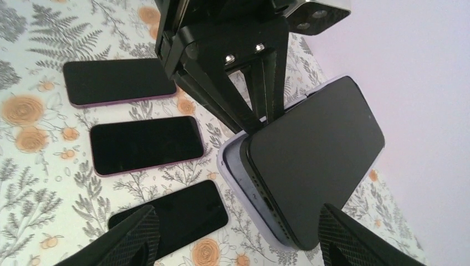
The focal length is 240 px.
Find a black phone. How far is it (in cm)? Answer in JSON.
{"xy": [190, 210], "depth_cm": 32.3}
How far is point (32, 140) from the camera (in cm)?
27.9
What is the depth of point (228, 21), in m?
0.129
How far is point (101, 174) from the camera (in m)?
0.295
